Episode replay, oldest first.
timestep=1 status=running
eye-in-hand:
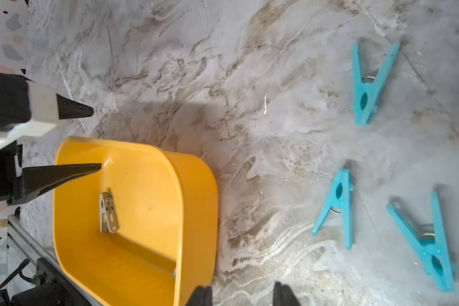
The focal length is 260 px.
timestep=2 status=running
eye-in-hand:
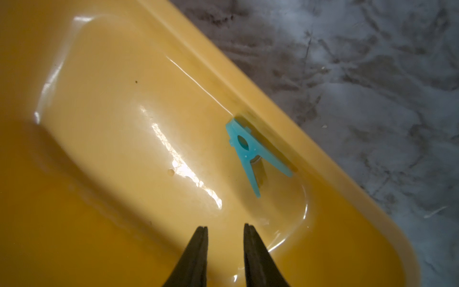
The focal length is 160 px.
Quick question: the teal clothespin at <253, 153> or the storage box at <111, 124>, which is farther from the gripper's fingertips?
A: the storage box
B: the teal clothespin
A
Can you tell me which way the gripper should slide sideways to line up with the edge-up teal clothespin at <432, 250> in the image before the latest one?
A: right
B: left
A
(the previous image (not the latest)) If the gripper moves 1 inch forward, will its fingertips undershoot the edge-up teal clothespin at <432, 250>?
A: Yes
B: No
A
